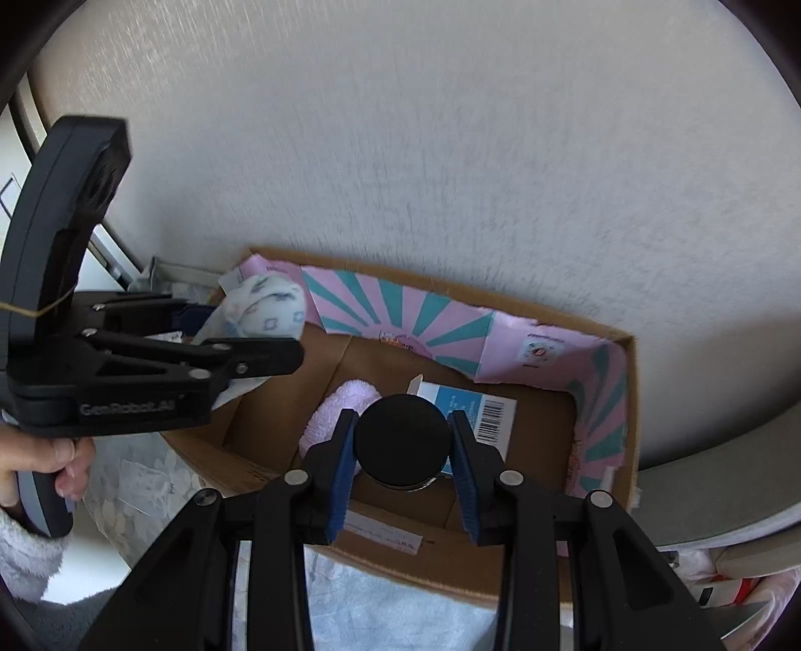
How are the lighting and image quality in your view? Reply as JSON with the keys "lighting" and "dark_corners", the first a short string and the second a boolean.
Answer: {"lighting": "dim and soft", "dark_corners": true}
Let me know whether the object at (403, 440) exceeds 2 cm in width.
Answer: yes
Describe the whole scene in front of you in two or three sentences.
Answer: An open cardboard box with pink and teal sunburst patterns on its inner flaps sits against a pale, textured surface, holding a fluffy pale purple item and a small blue and white box with a barcode. Your gripper's jaws hold a round black object over the box. On the left, a hand operates another black gripper that is holding a whitish, patterned item.
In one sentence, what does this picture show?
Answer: Two black grippers, one of them worked by a hand on the left, are holding items over an open cardboard box with a few things inside.
